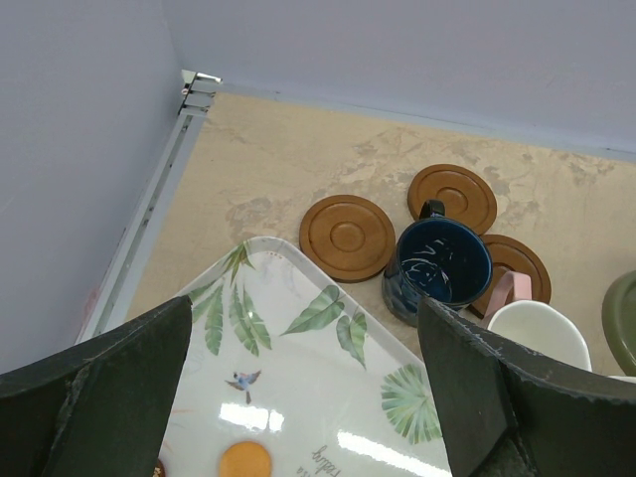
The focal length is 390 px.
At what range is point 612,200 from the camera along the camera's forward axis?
0.51m

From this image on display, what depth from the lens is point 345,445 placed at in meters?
0.34

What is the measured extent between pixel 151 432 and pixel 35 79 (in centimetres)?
33.2

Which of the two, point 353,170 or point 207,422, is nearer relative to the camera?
point 207,422

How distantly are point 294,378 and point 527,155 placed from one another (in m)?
0.43

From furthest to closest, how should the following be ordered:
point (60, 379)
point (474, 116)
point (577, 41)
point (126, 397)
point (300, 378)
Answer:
1. point (474, 116)
2. point (577, 41)
3. point (300, 378)
4. point (126, 397)
5. point (60, 379)

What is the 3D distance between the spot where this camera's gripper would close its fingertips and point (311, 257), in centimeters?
27.7

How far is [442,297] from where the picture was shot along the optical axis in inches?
16.07

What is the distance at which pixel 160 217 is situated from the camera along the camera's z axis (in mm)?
460

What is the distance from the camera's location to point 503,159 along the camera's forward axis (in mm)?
526

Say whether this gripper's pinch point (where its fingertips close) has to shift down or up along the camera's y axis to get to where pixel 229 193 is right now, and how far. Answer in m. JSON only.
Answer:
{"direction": "up", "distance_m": 0.083}

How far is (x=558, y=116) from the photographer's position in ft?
1.77

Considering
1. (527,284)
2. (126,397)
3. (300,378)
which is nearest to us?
(126,397)

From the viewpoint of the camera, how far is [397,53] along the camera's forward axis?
49.6cm

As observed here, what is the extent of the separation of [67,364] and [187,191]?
1.324 feet

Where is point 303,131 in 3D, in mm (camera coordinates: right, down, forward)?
(-28, -148, 521)

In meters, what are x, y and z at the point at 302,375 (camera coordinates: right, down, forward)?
(-0.021, 0.127, 0.370)

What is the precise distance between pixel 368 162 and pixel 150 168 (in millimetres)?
283

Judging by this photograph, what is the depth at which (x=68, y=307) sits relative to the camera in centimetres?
38.8

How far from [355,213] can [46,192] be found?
1.007 ft

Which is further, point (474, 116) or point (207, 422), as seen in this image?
point (474, 116)

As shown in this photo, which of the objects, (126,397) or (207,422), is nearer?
(126,397)

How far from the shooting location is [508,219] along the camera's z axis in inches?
18.91

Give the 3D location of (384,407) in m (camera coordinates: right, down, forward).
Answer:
(0.056, 0.156, 0.361)

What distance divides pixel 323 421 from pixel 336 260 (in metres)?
0.16

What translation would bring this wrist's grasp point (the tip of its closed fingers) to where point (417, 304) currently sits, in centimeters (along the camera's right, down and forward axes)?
(9.4, 3.3, 20.7)

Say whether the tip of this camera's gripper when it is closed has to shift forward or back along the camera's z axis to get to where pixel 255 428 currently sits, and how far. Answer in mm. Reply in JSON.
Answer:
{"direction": "forward", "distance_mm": 197}
